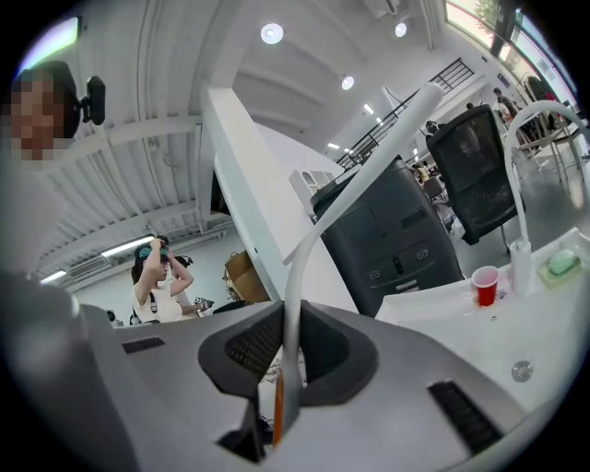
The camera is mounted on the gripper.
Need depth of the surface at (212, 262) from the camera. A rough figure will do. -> 3.5 meters.
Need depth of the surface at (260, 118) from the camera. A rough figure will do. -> 3.8 meters.
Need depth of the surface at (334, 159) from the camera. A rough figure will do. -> 6.0 meters.
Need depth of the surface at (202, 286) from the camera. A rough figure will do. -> 3.1 meters.
